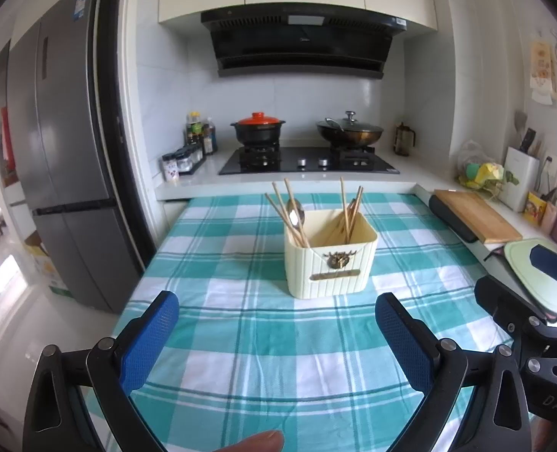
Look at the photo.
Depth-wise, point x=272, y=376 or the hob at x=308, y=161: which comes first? Point x=272, y=376.
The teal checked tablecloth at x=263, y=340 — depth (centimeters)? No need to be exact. 36 centimeters.
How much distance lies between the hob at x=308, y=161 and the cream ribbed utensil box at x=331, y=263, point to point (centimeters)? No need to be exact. 72 centimeters.
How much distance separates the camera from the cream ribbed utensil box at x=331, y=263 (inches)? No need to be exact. 16 inches.
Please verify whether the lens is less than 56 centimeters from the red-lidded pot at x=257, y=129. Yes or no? No.
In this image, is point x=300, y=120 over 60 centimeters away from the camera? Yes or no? Yes.
